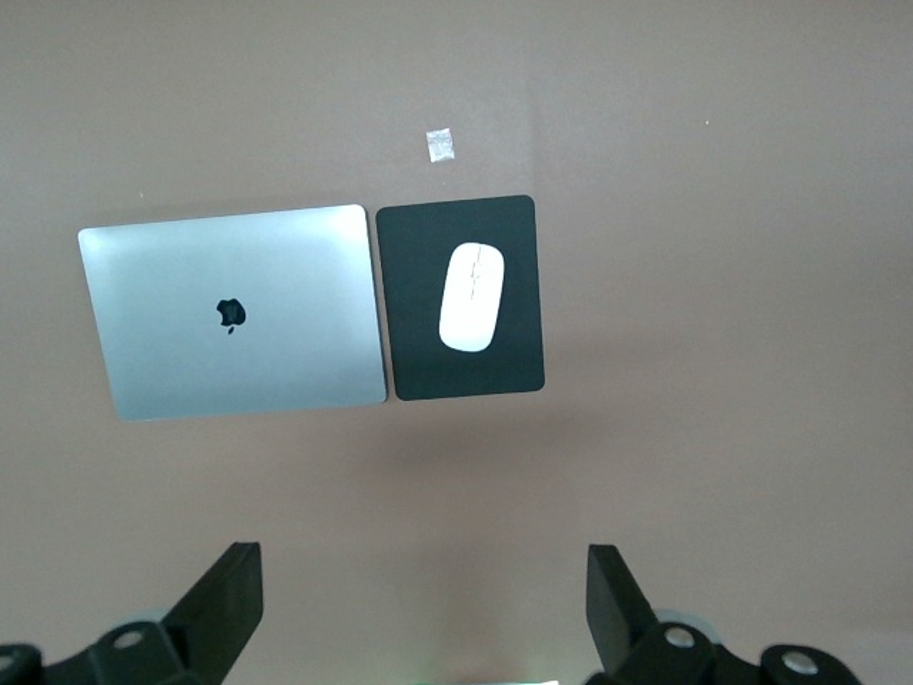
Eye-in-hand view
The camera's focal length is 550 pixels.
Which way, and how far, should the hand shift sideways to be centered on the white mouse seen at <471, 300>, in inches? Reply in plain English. The horizontal offset in the image from the tool tip to the white mouse seen at <471, 300> is 0.8 in right.
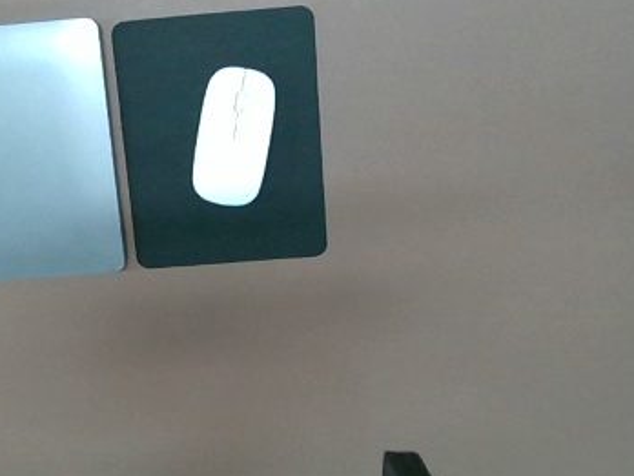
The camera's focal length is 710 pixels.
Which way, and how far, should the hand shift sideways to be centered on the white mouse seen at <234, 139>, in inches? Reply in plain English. The horizontal offset in the image from the tool tip to the white mouse seen at <234, 139> is 0.8 in right.
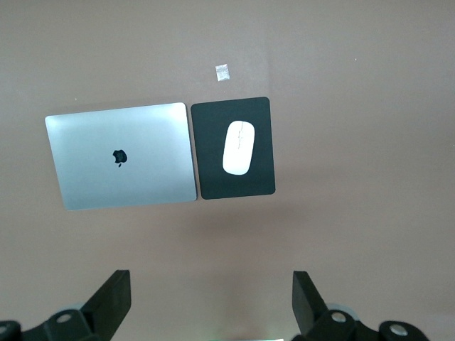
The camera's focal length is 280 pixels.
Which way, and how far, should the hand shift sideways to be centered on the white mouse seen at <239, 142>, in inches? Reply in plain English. The horizontal offset in the image from the tool tip to the white mouse seen at <239, 142> is 1.2 in right.
